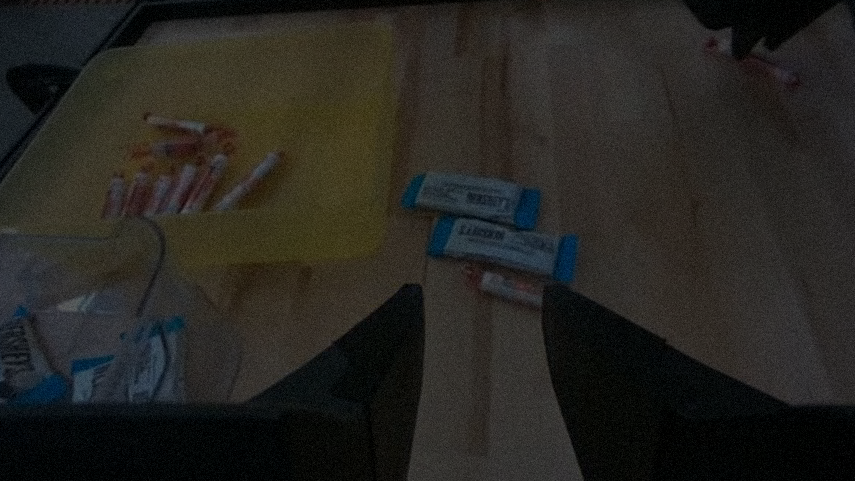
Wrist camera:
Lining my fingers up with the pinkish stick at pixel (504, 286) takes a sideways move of 2.7cm right.
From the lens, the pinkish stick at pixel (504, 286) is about 28.9cm away.
